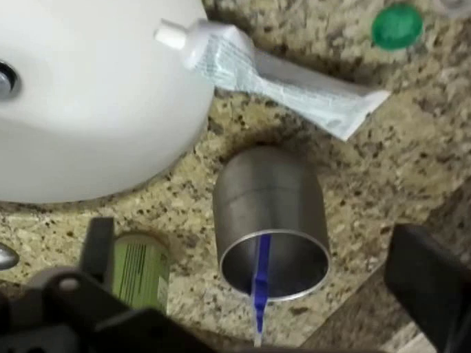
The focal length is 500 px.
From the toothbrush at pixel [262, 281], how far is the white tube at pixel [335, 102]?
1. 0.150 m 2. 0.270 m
1.

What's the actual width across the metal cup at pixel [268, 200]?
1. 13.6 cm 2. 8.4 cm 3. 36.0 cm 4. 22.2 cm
2.

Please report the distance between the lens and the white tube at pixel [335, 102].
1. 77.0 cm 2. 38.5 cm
2.

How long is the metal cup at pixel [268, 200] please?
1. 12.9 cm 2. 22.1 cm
1.

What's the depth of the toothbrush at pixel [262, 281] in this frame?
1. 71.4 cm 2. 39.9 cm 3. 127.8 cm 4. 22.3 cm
2.

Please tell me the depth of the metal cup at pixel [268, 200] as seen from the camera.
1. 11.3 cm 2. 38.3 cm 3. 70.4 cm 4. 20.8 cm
2.

